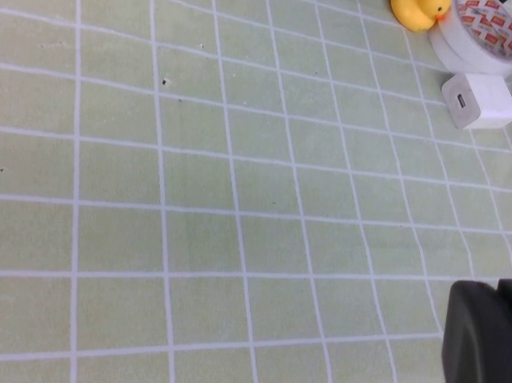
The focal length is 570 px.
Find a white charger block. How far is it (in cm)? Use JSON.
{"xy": [480, 103], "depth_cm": 48.6}
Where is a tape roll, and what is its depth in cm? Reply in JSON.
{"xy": [480, 31], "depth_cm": 56.5}
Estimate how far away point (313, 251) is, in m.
0.370
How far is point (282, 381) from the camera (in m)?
0.321
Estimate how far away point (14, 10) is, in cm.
34.1
